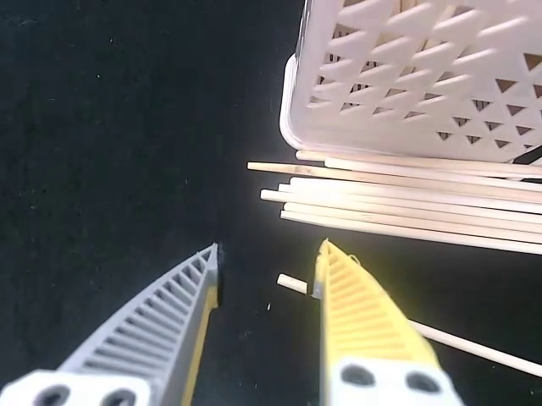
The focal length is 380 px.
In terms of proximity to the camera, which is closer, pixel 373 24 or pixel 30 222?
pixel 373 24

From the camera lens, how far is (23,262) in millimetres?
200

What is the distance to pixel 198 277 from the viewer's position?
116mm

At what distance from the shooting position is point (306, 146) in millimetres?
223

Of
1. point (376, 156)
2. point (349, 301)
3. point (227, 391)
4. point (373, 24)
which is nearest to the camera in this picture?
point (349, 301)

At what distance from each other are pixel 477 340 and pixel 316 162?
12.7 cm

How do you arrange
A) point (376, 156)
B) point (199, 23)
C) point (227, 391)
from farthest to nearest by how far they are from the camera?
point (199, 23)
point (376, 156)
point (227, 391)

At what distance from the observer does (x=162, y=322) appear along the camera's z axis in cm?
9.5

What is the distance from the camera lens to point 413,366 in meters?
0.079

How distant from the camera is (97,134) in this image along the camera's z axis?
224mm

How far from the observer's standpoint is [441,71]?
0.481ft

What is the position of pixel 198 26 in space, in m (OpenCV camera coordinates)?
(-0.040, -0.111, 0.251)

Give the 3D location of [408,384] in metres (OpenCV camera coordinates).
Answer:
(0.029, 0.037, 0.076)

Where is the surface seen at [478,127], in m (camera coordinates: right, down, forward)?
(0.101, -0.033, 0.180)

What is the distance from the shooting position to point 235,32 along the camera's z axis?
0.824 ft

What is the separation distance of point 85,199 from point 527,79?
21.2cm

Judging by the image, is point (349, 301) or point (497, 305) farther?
point (497, 305)

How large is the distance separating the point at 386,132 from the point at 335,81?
0.049 meters

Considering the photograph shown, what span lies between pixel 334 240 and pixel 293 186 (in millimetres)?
38

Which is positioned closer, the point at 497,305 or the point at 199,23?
the point at 497,305

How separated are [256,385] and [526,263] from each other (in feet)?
0.537

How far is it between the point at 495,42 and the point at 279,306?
14.8cm

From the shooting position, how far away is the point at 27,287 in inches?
7.74
